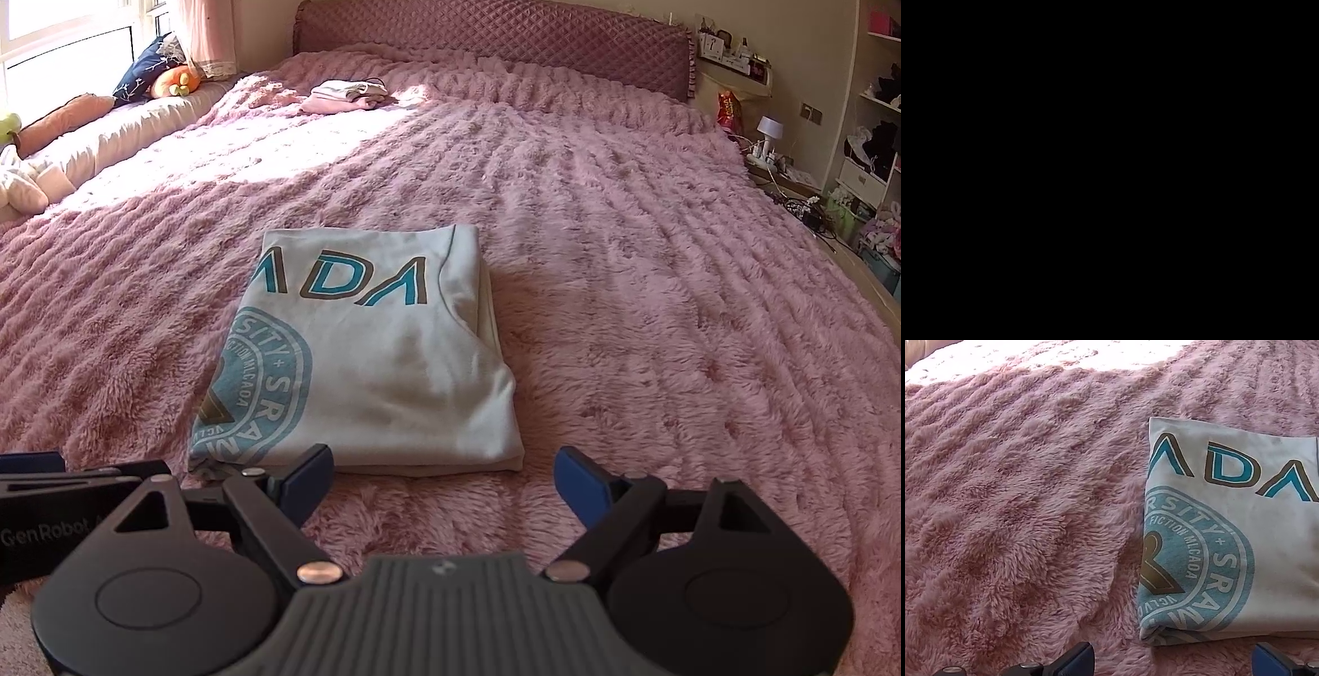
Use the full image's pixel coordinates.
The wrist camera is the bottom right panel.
Looking at this photo, what's the depth of the spot at [1220, 479] in inches?
Answer:
about 15.7 inches
Is the shirt at [1256, 551] located more distant from the camera compared to the spot at [1289, 422]? (Y/N)
Answer:
N
What distance is the spot at [1035, 574] from the camera at in inches?
Answer:
about 13.1 inches
Farther one, the spot at [1063, 447] or the spot at [1056, 518]?
Answer:
the spot at [1063, 447]
What's the range from the camera to the spot at [1216, 610] in inches?
Answer:
about 10.5 inches
How far off is the spot at [1223, 350] from whoever took this picture in inches?
Answer:
about 34.8 inches
Find the distance between the shirt at [1256, 551] and the spot at [1223, 350]. [inches]
Answer:
about 30.4 inches
How far are the spot at [1056, 518] and the spot at [1220, 479] from each other in inches?
Answer:
about 7.5 inches
